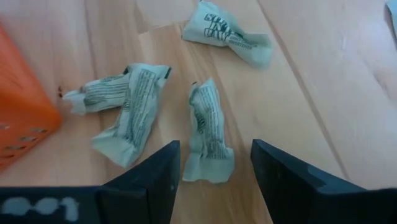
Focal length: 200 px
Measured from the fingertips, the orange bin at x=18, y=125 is 9.7 cm away.
